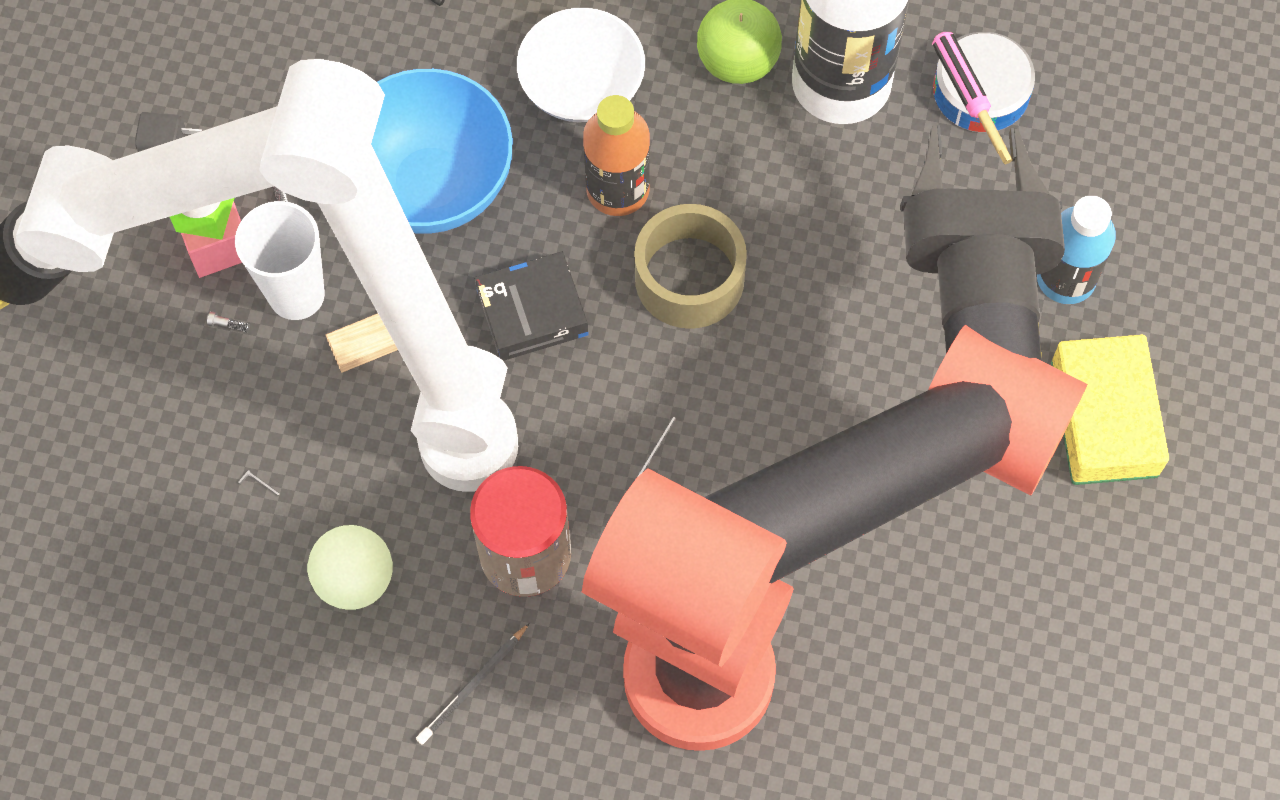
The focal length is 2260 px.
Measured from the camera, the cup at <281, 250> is 1.89m away.
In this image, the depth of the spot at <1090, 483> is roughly 1.85m.
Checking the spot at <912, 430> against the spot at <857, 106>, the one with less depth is the spot at <912, 430>.
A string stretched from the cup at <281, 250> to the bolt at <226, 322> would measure 0.08m.
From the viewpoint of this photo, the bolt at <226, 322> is 1.90m away.
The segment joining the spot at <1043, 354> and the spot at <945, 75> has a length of 0.26m.
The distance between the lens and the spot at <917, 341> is 1.90m.
